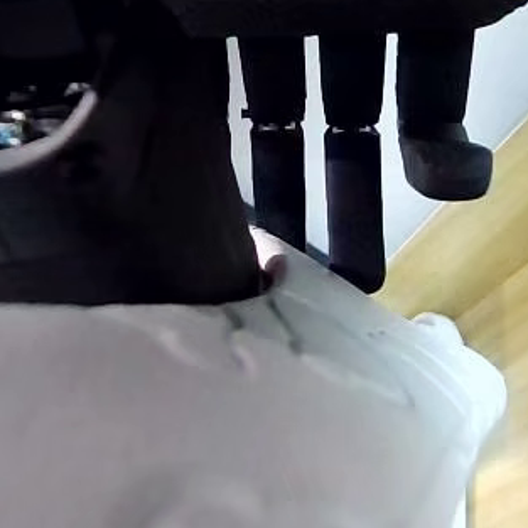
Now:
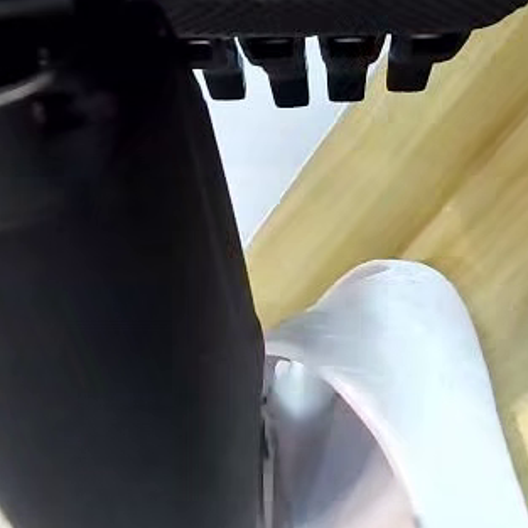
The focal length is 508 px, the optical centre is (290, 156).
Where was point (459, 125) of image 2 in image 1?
out of view
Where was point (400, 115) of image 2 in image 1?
out of view
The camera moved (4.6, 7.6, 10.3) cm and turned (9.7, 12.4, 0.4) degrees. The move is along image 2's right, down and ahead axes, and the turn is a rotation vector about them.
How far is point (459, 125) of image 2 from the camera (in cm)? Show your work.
Same point in image 1: out of view, so can't triangulate
Depth ≈ 21.0 cm
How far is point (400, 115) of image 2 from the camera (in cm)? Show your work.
Same point in image 1: out of view, so can't triangulate
Depth ≈ 21.3 cm
